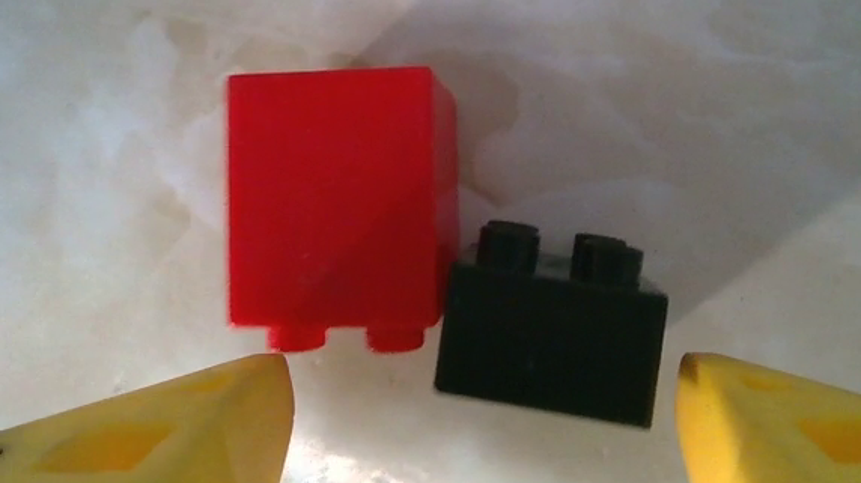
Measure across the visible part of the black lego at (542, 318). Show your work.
True size ≈ 3.1 cm
Opposite edges: (447, 303), (663, 338)
Size in pixels = sqrt((663 - 447)^2 + (338 - 303)^2) = 219 px
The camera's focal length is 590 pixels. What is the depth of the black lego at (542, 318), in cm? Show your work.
Depth = focal length * true size / size in pixels = 590 * 3.1 / 219 = 8.4 cm
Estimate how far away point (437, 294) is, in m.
0.088
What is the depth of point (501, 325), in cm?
8.6
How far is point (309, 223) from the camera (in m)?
0.088
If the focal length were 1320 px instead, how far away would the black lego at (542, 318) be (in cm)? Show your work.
Depth = focal length * true size / size in pixels = 1320 * 3.1 / 219 = 18.7 cm
